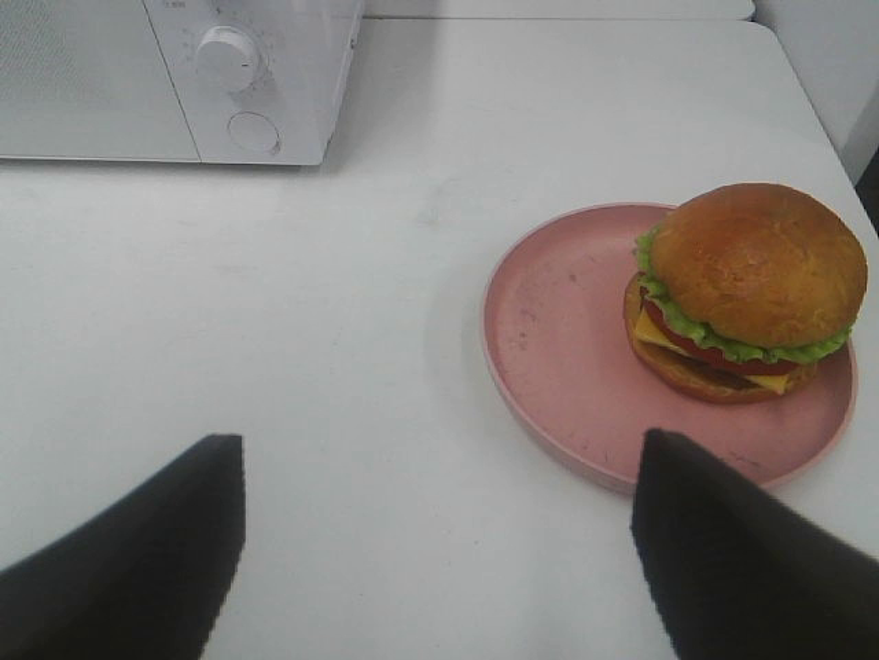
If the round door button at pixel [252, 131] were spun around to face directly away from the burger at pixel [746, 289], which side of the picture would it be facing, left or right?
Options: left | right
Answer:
left
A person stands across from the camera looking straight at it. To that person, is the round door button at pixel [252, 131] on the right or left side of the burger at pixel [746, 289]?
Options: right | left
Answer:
right
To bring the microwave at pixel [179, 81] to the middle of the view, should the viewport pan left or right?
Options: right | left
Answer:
left
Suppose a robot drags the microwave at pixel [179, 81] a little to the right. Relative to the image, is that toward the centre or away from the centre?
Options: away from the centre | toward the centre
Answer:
toward the centre
